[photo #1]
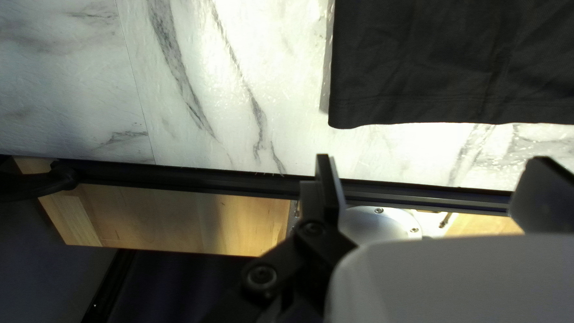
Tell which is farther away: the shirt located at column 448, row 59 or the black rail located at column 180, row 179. the black rail
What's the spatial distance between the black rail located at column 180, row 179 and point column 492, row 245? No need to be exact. 29 centimetres
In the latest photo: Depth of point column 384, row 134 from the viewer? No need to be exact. 29 centimetres
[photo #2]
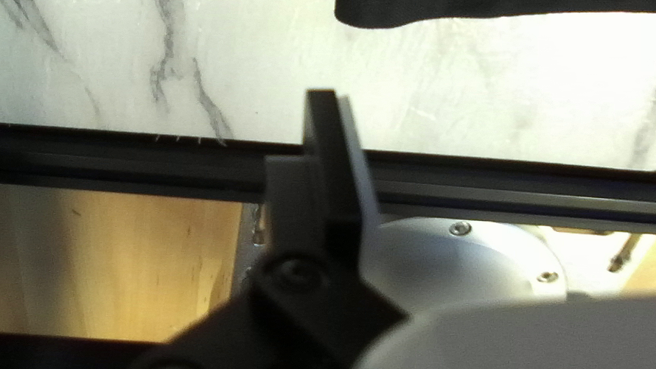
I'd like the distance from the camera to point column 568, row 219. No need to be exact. 35 centimetres
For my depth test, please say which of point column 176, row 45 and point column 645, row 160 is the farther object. point column 645, row 160
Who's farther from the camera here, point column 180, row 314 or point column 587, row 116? point column 180, row 314
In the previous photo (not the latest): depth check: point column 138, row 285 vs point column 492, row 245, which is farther point column 138, row 285
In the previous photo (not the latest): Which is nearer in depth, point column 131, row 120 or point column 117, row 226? point column 131, row 120
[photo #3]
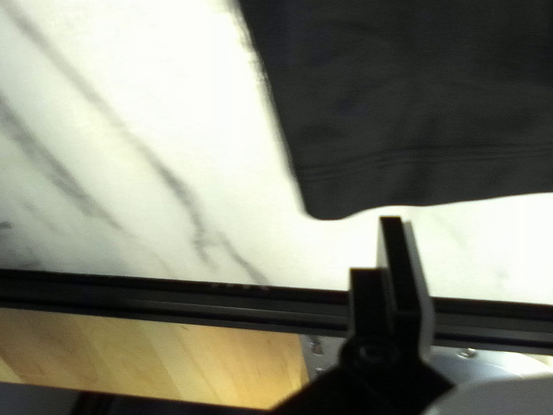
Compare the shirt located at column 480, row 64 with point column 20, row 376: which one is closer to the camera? the shirt located at column 480, row 64
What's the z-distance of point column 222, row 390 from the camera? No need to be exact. 43 centimetres
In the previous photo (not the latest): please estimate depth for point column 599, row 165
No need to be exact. 35 centimetres
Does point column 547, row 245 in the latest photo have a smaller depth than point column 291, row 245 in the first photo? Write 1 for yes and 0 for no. 0
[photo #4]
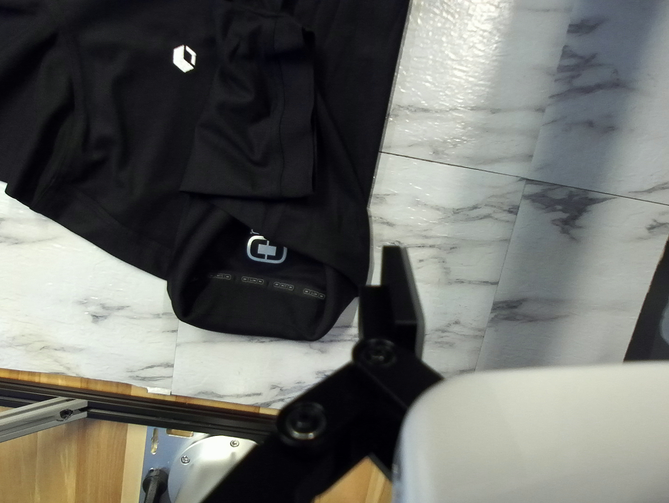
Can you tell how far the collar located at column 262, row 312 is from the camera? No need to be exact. 47 centimetres
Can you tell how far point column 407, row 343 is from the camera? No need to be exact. 11 centimetres
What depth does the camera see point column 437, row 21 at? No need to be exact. 43 centimetres
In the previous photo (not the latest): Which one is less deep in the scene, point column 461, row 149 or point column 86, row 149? point column 461, row 149
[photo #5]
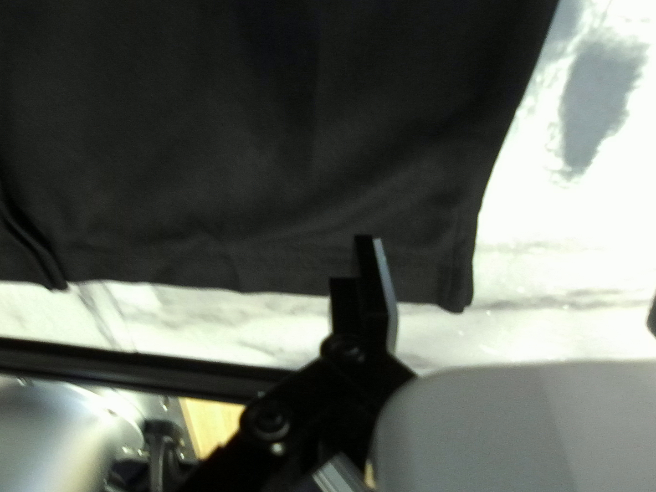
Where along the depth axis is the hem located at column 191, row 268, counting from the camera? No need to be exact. 23 centimetres
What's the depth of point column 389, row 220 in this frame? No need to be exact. 20 centimetres
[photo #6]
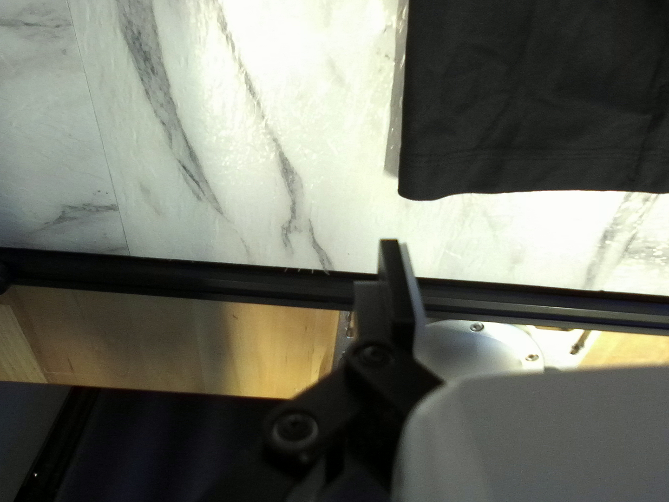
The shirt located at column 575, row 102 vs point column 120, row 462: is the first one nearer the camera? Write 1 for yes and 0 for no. 1
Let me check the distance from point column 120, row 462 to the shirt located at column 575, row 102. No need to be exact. 62 centimetres
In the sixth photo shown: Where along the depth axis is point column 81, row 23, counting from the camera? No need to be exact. 23 centimetres
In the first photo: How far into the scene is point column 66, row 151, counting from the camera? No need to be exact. 31 centimetres
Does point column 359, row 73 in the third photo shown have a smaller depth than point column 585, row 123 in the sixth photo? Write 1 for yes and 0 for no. 1
